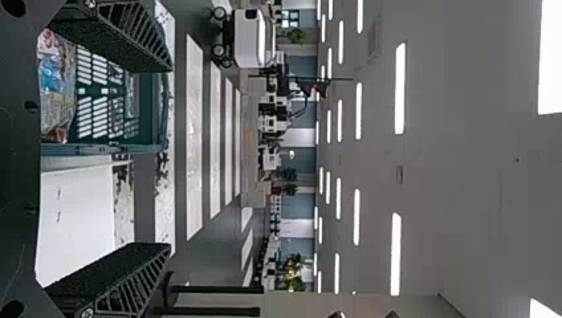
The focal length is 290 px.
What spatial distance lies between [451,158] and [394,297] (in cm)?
150.9

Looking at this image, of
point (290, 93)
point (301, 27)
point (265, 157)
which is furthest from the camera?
point (301, 27)

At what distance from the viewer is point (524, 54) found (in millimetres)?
1928

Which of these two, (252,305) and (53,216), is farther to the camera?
(252,305)

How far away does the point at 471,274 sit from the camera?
2.439 metres

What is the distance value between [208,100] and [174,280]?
229.4cm

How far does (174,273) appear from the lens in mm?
2764

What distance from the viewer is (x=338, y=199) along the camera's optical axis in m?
8.670

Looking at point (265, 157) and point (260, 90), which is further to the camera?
point (265, 157)

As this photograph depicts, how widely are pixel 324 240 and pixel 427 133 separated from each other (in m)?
8.719

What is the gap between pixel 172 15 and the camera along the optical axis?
8.836 ft

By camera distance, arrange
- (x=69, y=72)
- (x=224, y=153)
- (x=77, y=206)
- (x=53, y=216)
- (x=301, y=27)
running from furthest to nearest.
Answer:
1. (x=301, y=27)
2. (x=224, y=153)
3. (x=77, y=206)
4. (x=53, y=216)
5. (x=69, y=72)

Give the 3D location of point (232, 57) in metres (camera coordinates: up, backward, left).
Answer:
(1.460, -4.182, 0.707)

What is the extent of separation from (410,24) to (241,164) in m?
4.366

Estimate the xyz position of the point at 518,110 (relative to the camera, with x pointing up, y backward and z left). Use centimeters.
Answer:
(32.4, -195.8, -163.5)

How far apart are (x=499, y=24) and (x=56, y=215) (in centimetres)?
287.1

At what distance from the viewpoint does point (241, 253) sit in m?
6.780

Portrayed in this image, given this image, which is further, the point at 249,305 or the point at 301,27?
the point at 301,27

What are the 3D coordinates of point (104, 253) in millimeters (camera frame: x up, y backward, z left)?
(-190, -563, 350)

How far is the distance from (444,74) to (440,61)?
186mm

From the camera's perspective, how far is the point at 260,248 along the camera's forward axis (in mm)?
10820

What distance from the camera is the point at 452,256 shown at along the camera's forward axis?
2.721 metres

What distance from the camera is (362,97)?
6186 millimetres
